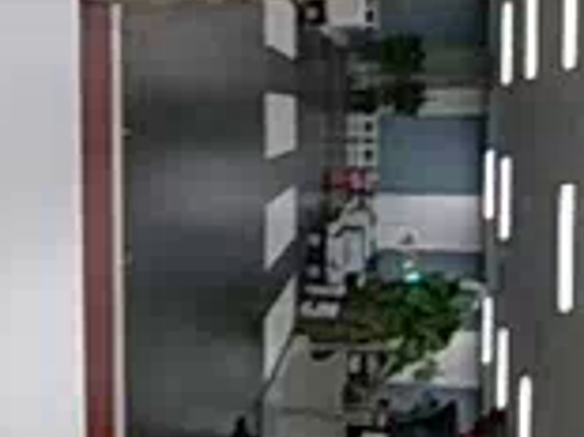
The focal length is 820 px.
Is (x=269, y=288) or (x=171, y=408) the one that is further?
(x=269, y=288)

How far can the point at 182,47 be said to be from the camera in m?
4.029

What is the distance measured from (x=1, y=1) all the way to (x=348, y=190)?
8.677 metres

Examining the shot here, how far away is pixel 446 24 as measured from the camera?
889.6 cm

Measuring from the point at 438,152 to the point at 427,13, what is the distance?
1.490 metres

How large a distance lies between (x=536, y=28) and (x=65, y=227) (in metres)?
8.355

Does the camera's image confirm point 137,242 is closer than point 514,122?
Yes

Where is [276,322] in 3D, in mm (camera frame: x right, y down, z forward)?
(-163, 906, 7415)

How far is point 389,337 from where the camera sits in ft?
27.904

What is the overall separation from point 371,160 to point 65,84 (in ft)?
28.941

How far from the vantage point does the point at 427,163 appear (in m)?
9.081

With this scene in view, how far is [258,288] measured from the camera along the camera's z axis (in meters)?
6.390

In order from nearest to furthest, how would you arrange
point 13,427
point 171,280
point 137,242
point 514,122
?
point 13,427, point 137,242, point 171,280, point 514,122

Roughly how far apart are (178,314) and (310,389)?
4.466 meters

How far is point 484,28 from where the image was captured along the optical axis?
884.6cm

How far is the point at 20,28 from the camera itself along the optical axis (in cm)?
49.3

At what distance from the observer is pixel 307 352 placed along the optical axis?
8.474 m

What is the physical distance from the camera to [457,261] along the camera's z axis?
9228 millimetres

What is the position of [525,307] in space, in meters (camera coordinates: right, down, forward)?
(2.282, 0.863, 8.813)

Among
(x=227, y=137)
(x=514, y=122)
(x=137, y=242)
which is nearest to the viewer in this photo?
(x=137, y=242)

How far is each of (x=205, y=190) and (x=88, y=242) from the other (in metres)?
1.816

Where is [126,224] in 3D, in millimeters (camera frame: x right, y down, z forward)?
(-665, 23, 3219)
